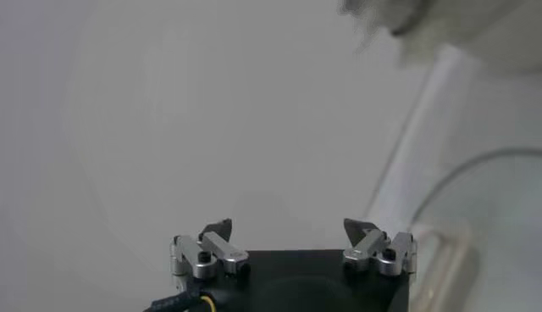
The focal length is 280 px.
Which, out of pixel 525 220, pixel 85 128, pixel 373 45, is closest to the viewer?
pixel 525 220

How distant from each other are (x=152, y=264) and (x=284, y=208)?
36.7 centimetres

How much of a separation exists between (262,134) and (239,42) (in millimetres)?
203

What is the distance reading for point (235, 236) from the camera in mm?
662

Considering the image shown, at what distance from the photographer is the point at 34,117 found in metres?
0.67

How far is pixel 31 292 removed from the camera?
29.26 inches

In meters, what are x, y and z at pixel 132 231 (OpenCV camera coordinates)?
(-0.351, 0.179, 0.687)

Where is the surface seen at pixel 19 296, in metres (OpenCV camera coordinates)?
(-0.688, 0.372, 0.750)

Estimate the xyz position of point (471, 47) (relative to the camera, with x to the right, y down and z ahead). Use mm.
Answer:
(198, -111, 276)

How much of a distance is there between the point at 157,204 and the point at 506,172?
2.153 feet

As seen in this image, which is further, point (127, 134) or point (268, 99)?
point (127, 134)

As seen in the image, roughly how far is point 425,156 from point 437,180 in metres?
0.07

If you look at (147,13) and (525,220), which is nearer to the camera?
(525,220)

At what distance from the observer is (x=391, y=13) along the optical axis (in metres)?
0.26

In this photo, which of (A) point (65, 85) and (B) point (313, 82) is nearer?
(B) point (313, 82)

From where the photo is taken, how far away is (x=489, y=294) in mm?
251

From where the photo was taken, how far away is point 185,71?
0.62m

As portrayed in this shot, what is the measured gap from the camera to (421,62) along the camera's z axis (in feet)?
0.88

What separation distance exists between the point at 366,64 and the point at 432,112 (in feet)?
0.55

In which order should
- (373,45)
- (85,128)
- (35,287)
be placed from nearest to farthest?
1. (373,45)
2. (85,128)
3. (35,287)

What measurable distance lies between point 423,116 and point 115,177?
69.8 centimetres

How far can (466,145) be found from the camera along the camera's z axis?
0.37 m

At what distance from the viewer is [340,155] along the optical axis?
61.3 centimetres
